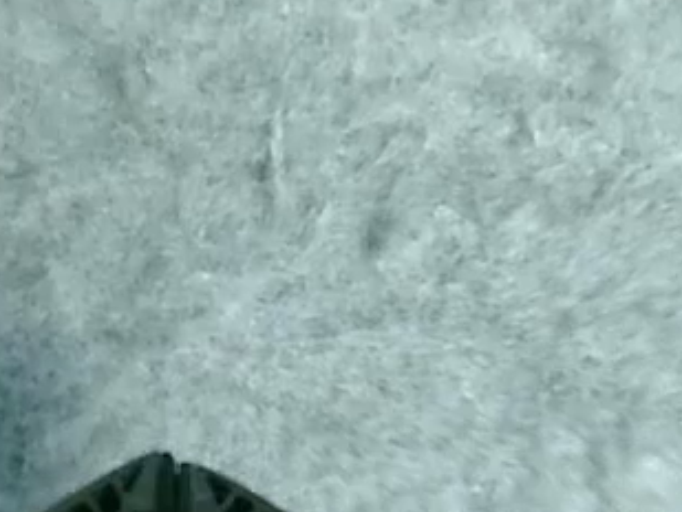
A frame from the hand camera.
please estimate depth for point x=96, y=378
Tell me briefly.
16.8 centimeters, roughly.
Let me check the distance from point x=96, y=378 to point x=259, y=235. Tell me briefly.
~4.0 centimeters
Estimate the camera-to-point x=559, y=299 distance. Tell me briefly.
Maybe 19.6 centimeters.
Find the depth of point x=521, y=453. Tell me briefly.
18.4 centimeters, roughly.
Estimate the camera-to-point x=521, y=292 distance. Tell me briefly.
Roughly 19.5 centimeters from the viewpoint.
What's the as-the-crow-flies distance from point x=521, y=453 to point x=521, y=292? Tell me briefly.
roughly 3.1 centimeters
